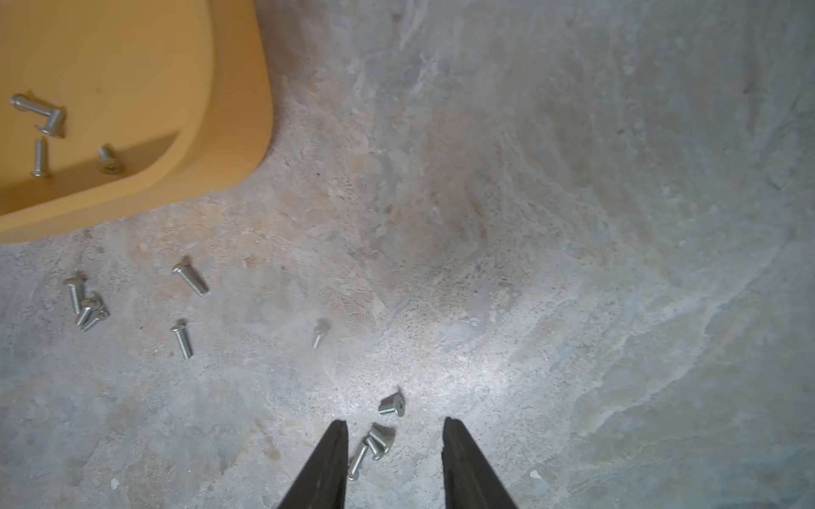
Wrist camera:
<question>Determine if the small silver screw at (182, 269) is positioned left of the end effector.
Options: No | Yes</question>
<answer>Yes</answer>
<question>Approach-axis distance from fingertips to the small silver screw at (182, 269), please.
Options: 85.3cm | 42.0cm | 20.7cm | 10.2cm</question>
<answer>10.2cm</answer>
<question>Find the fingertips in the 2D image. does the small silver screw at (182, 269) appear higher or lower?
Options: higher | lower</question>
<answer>higher</answer>
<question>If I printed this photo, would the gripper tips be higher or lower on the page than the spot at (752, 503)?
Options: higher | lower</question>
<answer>higher</answer>
